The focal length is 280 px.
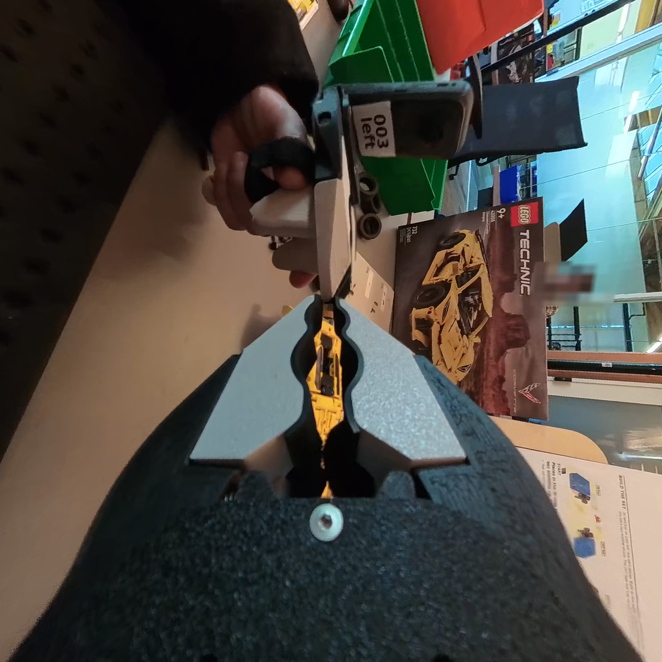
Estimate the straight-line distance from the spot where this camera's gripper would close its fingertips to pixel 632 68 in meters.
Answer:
6.633

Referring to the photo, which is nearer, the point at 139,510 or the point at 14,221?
the point at 139,510

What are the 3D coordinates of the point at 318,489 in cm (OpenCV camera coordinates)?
(-1.5, 18.5, 32.4)

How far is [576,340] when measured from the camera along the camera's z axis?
144.30 inches

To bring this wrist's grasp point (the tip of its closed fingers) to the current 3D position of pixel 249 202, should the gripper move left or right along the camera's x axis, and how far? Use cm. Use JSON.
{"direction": "left", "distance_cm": 5.6}

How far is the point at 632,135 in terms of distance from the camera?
368.7cm

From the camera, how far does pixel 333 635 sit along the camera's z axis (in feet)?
0.125

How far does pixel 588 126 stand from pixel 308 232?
598.3 cm

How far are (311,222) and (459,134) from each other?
0.135m

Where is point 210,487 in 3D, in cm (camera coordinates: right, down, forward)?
(-2.6, 3.3, 5.9)

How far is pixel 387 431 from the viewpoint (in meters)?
0.070

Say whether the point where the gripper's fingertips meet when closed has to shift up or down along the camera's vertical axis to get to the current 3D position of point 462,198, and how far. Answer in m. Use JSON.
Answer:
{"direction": "up", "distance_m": 1.834}

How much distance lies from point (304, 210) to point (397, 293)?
1.556 ft

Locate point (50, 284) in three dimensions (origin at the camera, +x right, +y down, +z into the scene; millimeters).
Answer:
(-169, -28, 168)

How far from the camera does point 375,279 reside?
53.4 cm

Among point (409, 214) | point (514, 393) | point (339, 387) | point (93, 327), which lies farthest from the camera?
point (409, 214)

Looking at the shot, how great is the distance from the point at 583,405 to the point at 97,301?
4291mm

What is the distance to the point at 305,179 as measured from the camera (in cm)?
16.4

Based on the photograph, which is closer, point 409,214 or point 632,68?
point 409,214

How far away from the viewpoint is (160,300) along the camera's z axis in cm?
23.5

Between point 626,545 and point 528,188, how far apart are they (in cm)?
493.5

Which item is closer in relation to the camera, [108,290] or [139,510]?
[139,510]

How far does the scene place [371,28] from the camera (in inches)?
18.70

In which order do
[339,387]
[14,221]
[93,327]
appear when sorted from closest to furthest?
[14,221]
[93,327]
[339,387]

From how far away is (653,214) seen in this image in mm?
3411

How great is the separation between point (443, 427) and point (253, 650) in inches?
2.15

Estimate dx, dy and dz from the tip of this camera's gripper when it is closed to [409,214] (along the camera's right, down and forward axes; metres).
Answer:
(0.196, -0.275, 0.542)
